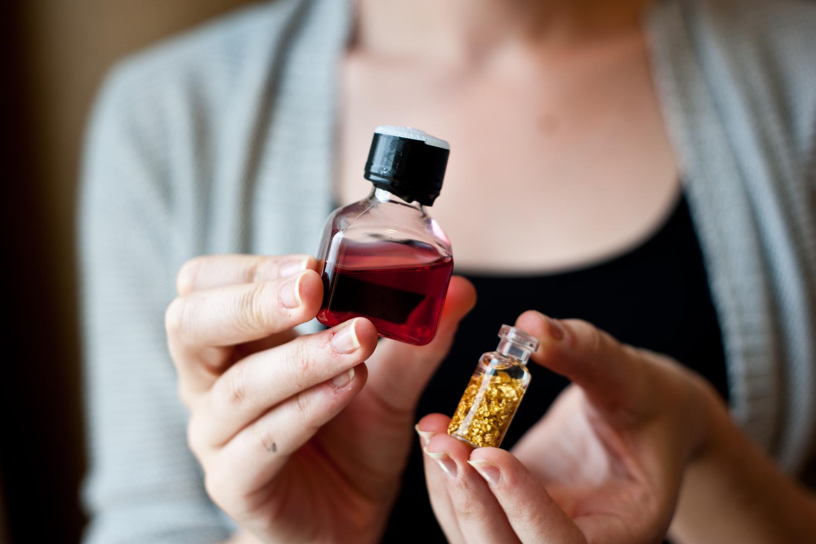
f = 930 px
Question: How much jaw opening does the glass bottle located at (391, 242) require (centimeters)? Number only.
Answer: 4

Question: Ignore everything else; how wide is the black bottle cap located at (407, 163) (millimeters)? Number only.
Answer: 26

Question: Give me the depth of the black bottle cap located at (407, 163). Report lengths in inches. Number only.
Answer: 12

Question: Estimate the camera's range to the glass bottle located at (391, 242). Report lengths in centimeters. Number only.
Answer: 31

